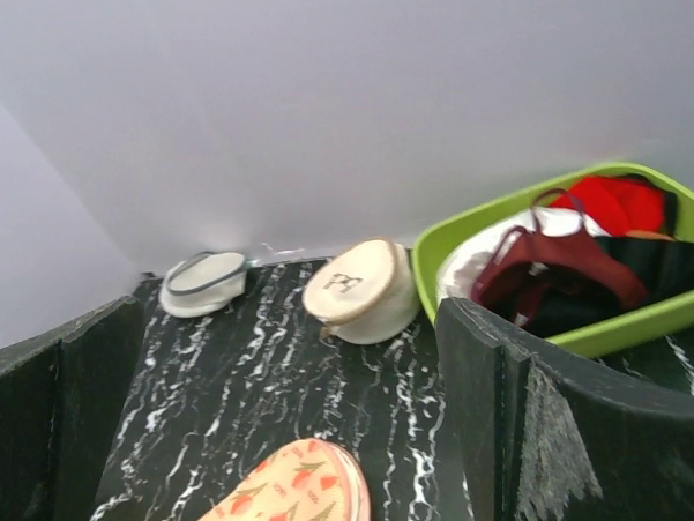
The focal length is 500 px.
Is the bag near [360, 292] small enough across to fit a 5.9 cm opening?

no

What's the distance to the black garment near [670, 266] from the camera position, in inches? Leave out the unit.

22.1

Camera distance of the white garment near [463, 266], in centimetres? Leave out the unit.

68.2

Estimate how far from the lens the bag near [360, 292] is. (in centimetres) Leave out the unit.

68.3

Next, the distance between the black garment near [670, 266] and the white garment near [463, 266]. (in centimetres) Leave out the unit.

23.4

